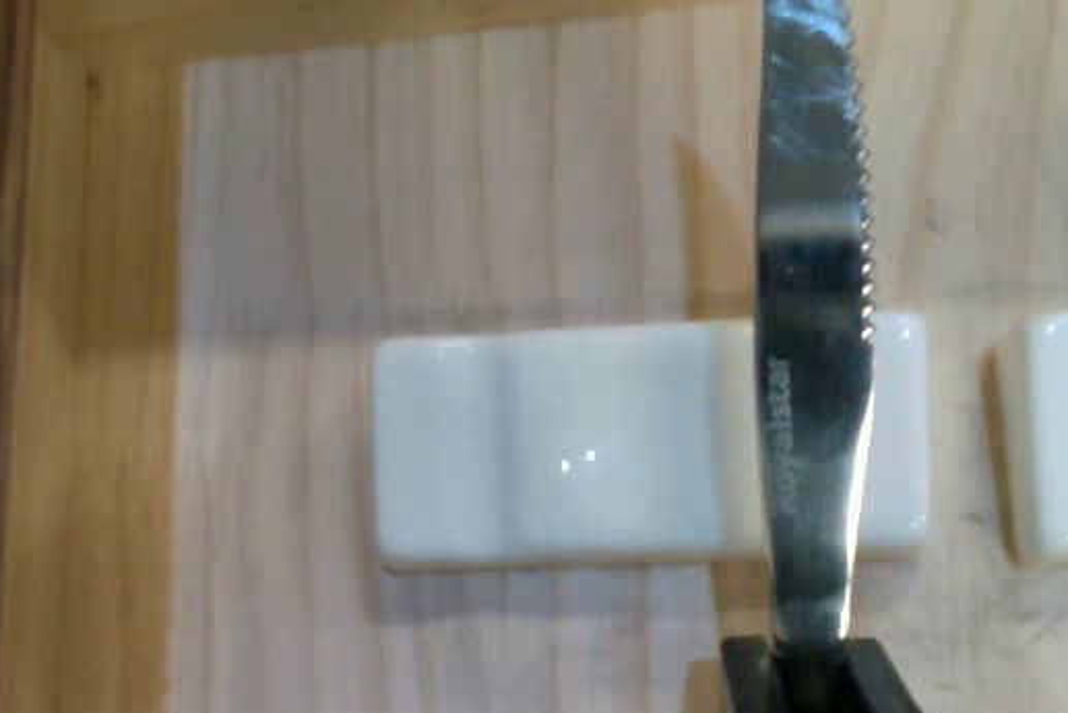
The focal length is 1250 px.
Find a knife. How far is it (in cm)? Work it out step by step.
Pixel: (814, 290)
Endpoints: (756, 328), (870, 325)
Apparent size = sqrt((870 - 756)^2 + (328 - 325)^2) = 114 px
True size ≈ 1.5 cm
Distance = focal length * true size / apparent size = 1250 * 1.5 / 114 = 16.4 cm
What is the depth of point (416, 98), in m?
0.271
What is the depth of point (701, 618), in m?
0.243
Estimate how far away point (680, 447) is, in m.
0.232
